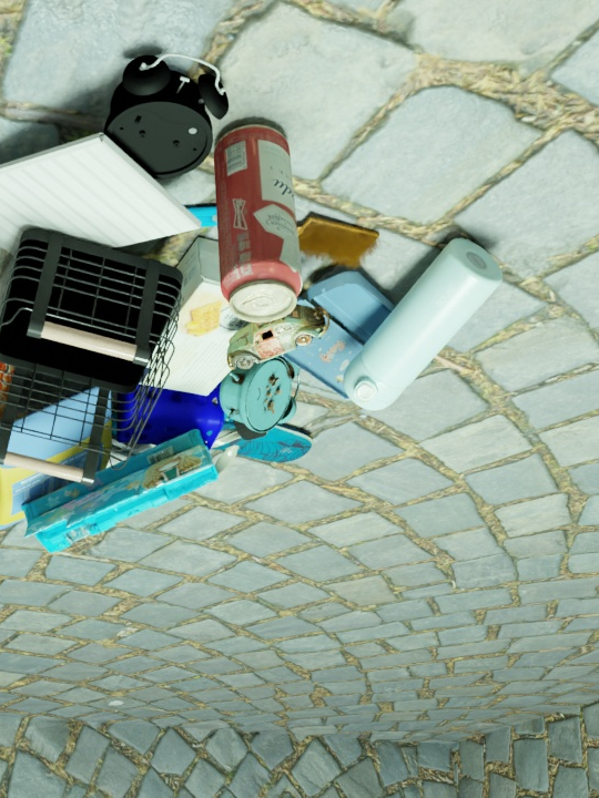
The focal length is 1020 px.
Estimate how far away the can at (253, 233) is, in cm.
85.3
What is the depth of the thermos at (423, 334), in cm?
106.6
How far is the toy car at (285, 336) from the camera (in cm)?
100.8
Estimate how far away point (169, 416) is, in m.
1.178
